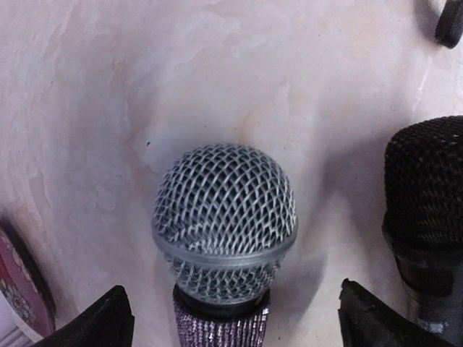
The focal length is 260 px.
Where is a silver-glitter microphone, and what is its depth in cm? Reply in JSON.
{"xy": [224, 224], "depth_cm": 6.6}
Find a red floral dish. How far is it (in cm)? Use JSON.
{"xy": [24, 289], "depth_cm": 20.4}
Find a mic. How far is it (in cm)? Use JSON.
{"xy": [423, 166], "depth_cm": 5.6}
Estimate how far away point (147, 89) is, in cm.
11.5
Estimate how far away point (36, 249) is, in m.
0.180
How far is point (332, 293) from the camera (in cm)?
11.2
